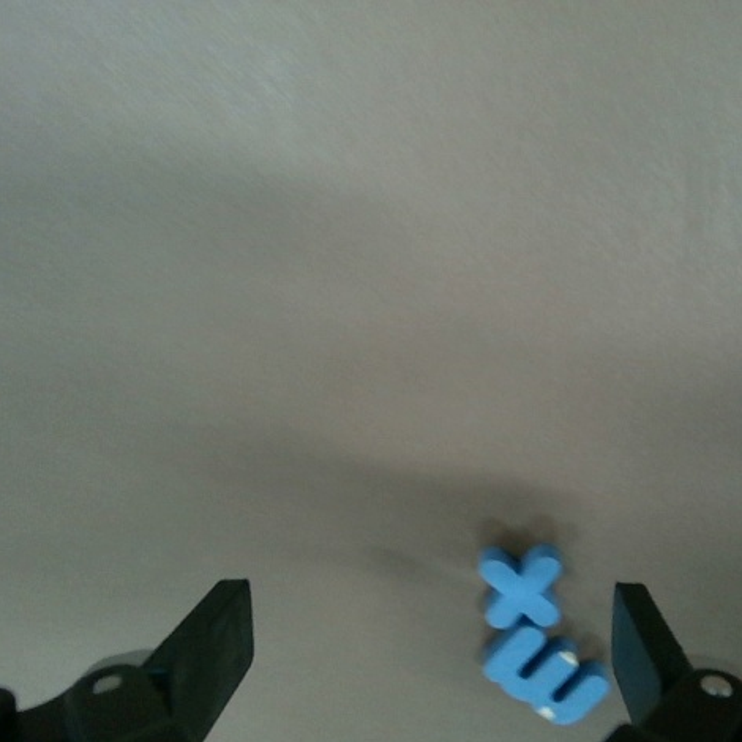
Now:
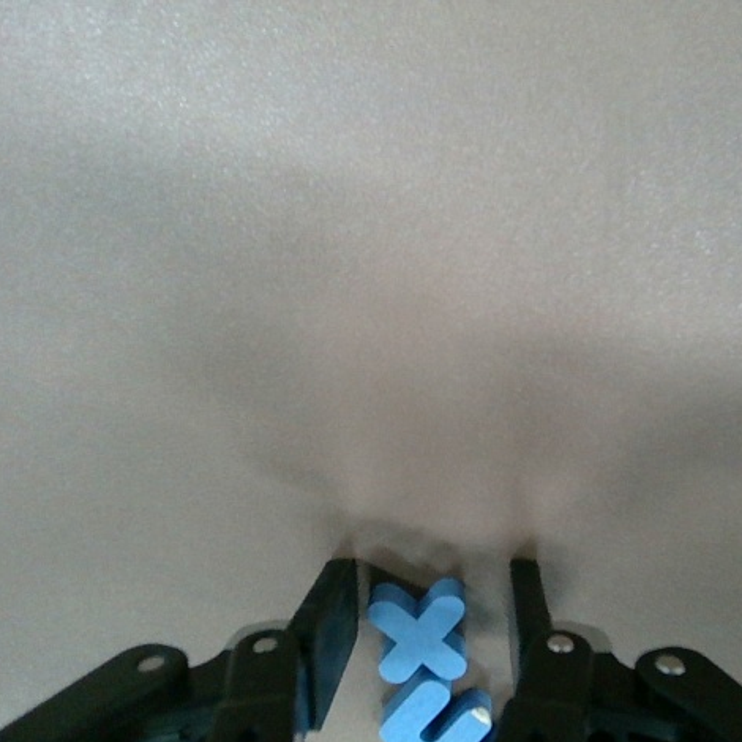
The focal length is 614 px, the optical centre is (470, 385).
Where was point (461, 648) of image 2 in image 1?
[554, 601]
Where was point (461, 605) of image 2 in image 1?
[557, 565]
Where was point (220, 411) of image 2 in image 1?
[365, 404]
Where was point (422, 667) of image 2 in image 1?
[522, 615]
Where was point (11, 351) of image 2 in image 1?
[203, 354]
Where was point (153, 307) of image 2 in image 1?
[317, 320]
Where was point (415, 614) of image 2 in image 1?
[518, 572]
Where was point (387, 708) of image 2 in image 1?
[490, 648]
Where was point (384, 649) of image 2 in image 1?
[490, 600]
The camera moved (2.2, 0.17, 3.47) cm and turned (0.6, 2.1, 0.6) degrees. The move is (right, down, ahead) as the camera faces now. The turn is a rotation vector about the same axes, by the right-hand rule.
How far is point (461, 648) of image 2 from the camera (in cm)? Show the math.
Match in image 1: (554, 601)
Lens distortion: small
With the camera's turn undone = (554, 601) rotated by (-0.6, -2.1, -0.6) degrees = (534, 607)
Shift in x = 534 - 461 = 73 px
Pixels from centre = 534 - 470 = 64 px
Depth = (focal length * move right - pixels from centre * move ahead) / shift = (614 * 2.2 - 64 * 3.47) / 73 = (1350.8 - 222.08) / 73 = 1128.72 / 73 = 15.5 cm
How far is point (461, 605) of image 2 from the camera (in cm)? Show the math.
Match in image 1: (557, 565)
Lens distortion: small
With the camera's turn undone = (557, 565) rotated by (-0.6, -2.1, -0.6) degrees = (536, 570)
Shift in x = 536 - 461 = 75 px
Pixels from centre = 536 - 470 = 66 px
Depth = (focal length * move right - pixels from centre * move ahead) / shift = (614 * 2.2 - 66 * 3.47) / 75 = (1350.8 - 229.02) / 75 = 1121.78 / 75 = 15.0 cm
